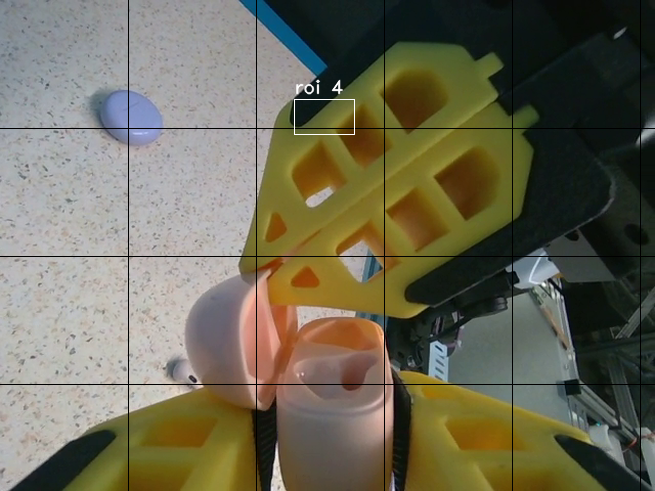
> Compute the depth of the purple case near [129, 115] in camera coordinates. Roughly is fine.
33 centimeters
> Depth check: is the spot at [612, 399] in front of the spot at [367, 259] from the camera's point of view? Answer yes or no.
No
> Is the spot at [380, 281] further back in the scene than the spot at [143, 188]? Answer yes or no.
No
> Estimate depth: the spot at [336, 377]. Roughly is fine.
7 centimeters
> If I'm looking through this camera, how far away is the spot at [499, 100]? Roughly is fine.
7 centimeters
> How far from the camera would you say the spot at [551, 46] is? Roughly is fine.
7 centimeters
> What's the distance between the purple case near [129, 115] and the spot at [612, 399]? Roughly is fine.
367 centimeters
